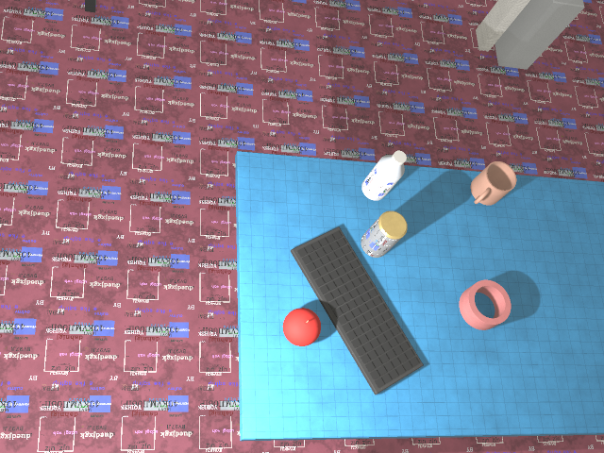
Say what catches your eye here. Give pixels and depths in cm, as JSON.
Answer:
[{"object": "can", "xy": [384, 234], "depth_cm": 160.9}, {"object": "keyboard", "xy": [357, 310], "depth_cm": 163.7}]

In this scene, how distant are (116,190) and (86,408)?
70.9 centimetres

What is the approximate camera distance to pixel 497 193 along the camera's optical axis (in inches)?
70.79

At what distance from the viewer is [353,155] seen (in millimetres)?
2790

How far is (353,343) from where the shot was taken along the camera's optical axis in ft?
5.26

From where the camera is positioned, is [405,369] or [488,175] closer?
[405,369]

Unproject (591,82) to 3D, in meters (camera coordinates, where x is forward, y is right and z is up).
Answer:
(3.257, 1.245, 0.620)

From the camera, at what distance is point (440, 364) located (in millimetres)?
1657

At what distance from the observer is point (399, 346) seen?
1630mm

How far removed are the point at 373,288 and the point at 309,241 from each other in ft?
0.58

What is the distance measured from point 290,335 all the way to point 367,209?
385 mm

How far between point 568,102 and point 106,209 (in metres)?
1.95

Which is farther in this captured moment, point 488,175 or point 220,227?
point 220,227

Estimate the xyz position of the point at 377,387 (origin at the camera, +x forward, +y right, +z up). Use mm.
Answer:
(1584, 159, -337)

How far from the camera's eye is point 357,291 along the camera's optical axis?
1.66m

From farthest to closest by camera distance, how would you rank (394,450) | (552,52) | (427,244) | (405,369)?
(552,52)
(394,450)
(427,244)
(405,369)

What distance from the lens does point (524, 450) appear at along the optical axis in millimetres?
2517

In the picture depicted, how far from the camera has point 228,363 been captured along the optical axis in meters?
2.37
